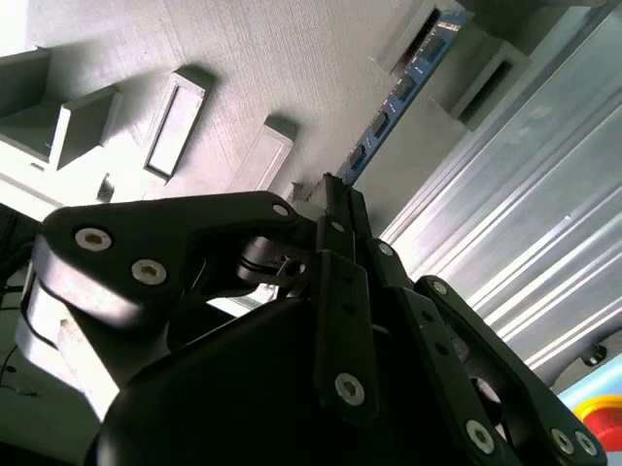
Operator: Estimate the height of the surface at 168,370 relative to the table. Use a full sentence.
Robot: The surface at 168,370 is 15.5 cm above the table.
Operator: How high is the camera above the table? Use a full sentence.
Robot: The camera is 19.5 cm above the table.
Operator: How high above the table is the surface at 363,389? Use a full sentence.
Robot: Measured up from the table, the surface at 363,389 is at 15.2 cm.
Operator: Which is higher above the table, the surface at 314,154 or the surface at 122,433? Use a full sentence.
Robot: The one that's higher is the surface at 122,433.
